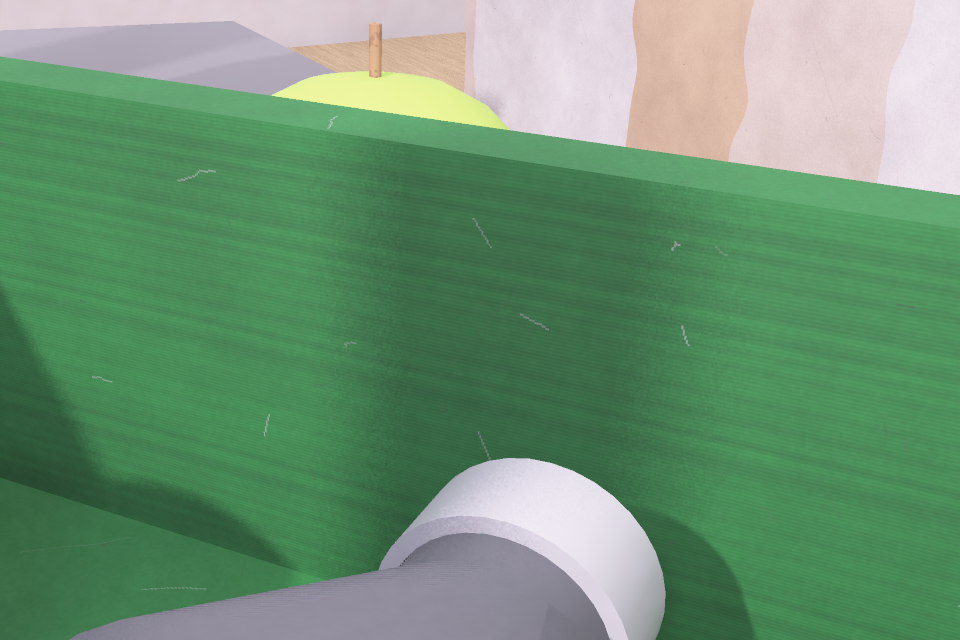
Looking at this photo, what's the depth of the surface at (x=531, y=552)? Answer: About 11.3 cm.
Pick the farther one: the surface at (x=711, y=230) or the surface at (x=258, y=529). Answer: I'd go with the surface at (x=258, y=529).
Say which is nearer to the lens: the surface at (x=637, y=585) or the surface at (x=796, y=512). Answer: Closer: the surface at (x=637, y=585)
